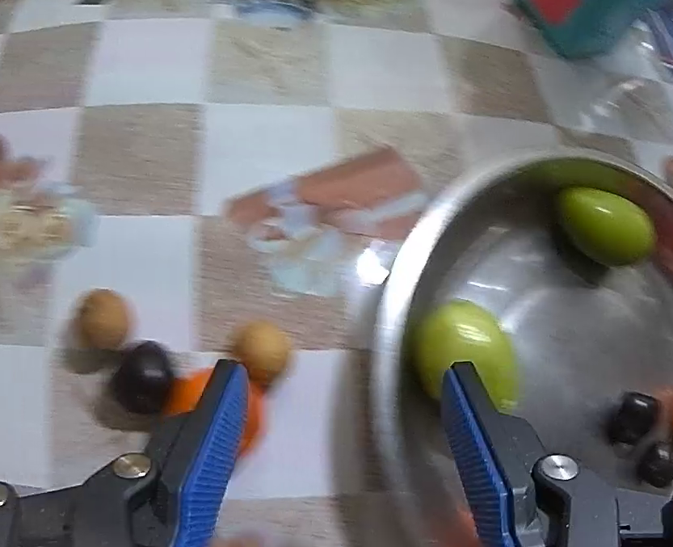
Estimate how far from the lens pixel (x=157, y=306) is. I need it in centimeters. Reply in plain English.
Pixel (x=157, y=306) sits 20 centimeters from the camera.
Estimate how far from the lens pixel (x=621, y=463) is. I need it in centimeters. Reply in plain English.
Pixel (x=621, y=463) sits 21 centimeters from the camera.
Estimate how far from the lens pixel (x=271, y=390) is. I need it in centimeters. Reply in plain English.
Pixel (x=271, y=390) sits 20 centimeters from the camera.
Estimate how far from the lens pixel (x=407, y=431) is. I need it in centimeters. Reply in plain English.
Pixel (x=407, y=431) sits 18 centimeters from the camera.
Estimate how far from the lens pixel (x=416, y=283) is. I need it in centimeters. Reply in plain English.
Pixel (x=416, y=283) sits 19 centimeters from the camera.
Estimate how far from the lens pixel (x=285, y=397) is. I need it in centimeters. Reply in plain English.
Pixel (x=285, y=397) sits 20 centimeters from the camera.
